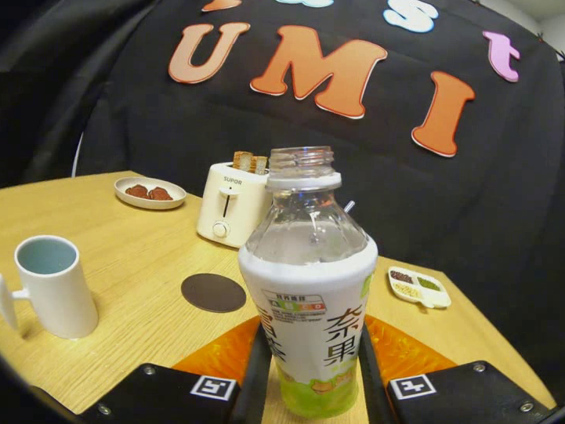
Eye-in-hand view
[INFO] the spot at pixel (253,182) camera range: 45 cm
[INFO] depth at the white toaster at (231,203): 46 cm
[INFO] the wooden table at (136,349) distance from viewpoint: 19 cm
[INFO] less depth (the round dark coaster at (214,292) vs the white divided dish at (419,288)): The round dark coaster
[INFO] the small plate at (150,192) distance from viewpoint: 60 cm
[INFO] distance between the small plate at (150,192) and the round dark coaster at (214,292): 41 cm
